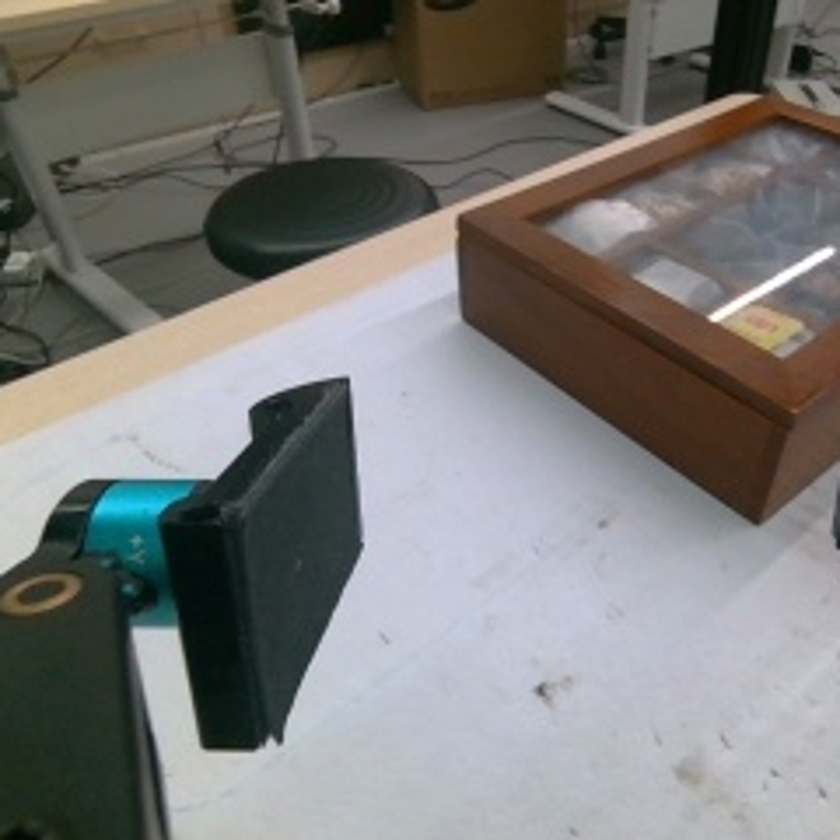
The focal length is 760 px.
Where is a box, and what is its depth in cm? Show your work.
Pixel: (477, 47)
Edges: (397, 54), (561, 54)
Size in pixels = 561 - 397 = 164 px
Physical size: about 56.0 cm
Distance = focal length * physical size / size in pixels = 760 * 56.0 / 164 = 259.5 cm
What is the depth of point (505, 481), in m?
0.318
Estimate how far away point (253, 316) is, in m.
0.417
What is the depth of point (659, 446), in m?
0.324
